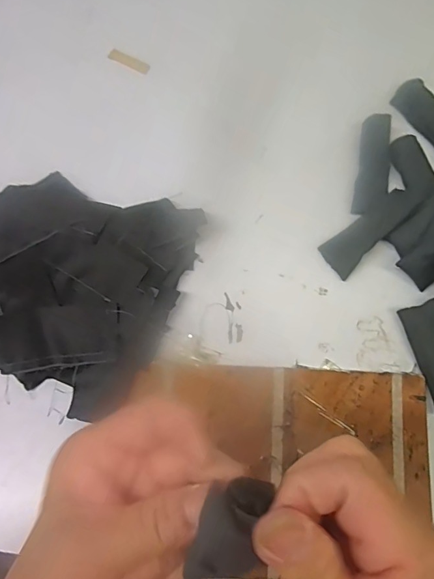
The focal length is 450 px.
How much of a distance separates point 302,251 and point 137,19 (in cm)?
35.7

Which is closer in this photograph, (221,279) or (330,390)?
(330,390)

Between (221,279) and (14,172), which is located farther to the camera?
(14,172)

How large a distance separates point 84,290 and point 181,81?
286mm

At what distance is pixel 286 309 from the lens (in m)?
0.44

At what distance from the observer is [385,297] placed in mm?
434

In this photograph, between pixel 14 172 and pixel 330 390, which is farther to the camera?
pixel 14 172

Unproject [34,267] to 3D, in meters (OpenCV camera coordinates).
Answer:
(-0.171, -0.018, 0.442)

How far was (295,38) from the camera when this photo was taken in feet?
1.89

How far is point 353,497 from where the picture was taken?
5.44 inches

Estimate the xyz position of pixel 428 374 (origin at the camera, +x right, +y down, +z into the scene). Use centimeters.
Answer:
(19.8, 8.0, 39.8)

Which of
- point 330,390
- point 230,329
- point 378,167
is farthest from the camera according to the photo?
point 378,167

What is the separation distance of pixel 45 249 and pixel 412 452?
38.6 cm

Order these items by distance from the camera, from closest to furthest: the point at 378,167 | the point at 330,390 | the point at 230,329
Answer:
the point at 330,390 → the point at 230,329 → the point at 378,167

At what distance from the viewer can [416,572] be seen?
0.409 feet

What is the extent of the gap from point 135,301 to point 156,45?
330 mm

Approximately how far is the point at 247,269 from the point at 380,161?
18.5 cm

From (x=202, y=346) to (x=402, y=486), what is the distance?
21.8 centimetres

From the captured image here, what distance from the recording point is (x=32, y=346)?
0.42 m

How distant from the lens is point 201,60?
564mm

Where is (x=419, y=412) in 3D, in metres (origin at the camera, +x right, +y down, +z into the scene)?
(0.184, 0.112, 0.383)

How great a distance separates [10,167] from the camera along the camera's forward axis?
1.670 ft

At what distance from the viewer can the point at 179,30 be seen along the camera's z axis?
0.58 metres
